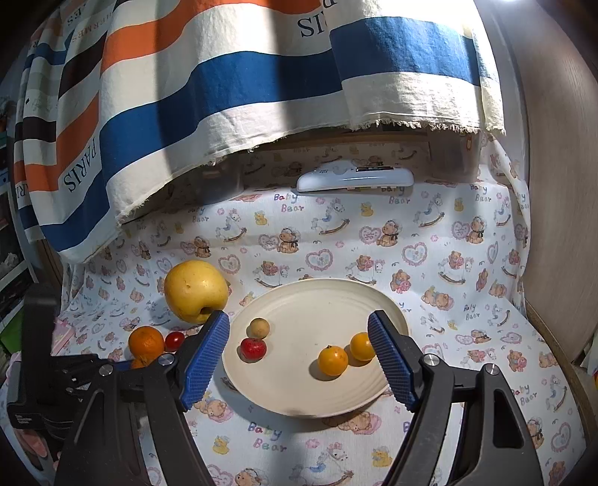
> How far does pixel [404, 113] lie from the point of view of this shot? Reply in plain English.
The estimated depth of pixel [404, 113] from the camera is 16.4 centimeters.
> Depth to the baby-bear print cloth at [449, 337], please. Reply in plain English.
From the lens, the baby-bear print cloth at [449, 337] is about 23.2 centimeters away.
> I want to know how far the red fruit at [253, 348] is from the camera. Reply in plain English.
The depth at the red fruit at [253, 348] is 21.6 centimeters.
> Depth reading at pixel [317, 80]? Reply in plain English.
As far as I can tell, pixel [317, 80] is 24.1 centimeters from the camera.
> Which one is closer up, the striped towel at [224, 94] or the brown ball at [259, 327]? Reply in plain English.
Of the two, the striped towel at [224, 94] and the brown ball at [259, 327], the one nearest the camera is the striped towel.
